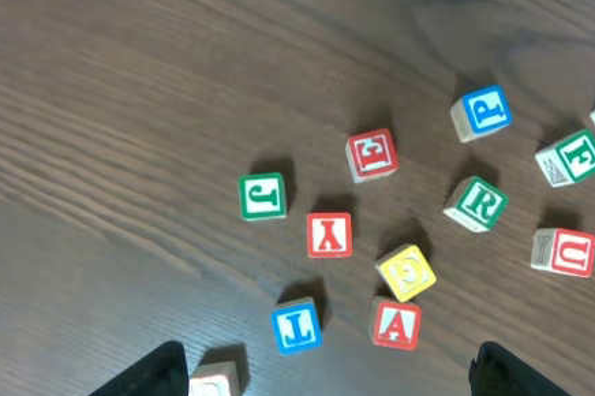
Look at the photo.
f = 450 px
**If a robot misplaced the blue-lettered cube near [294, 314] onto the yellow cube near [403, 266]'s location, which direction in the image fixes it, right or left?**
Left.

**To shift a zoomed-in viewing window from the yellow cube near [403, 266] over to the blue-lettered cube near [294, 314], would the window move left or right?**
Left.

